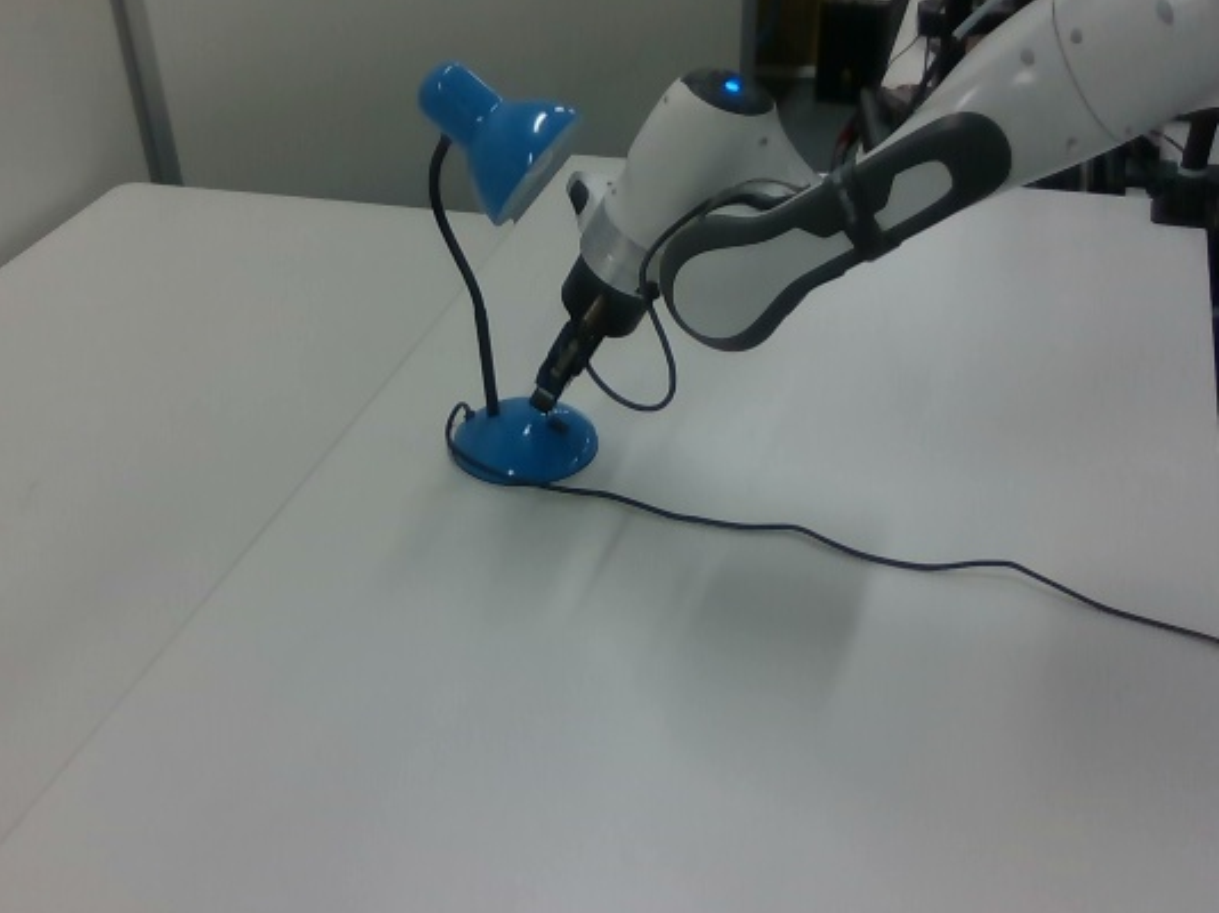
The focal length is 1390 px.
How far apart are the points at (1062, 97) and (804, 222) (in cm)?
17.3
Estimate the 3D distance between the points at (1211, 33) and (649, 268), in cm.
42.3
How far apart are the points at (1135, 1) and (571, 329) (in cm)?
49.1
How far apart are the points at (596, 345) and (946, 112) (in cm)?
38.6
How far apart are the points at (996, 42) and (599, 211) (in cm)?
33.0
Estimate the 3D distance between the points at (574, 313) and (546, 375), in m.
0.057
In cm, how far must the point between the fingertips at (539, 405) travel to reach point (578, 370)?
7.6
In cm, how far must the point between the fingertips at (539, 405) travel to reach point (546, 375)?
10.4
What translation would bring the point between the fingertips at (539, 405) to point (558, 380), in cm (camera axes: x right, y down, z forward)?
1.2, -1.2, -10.4
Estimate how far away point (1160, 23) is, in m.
0.823
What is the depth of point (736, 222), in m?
0.976
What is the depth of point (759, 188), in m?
1.031
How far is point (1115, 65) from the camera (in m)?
0.843
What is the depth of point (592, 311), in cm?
115.6
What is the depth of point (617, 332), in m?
1.170
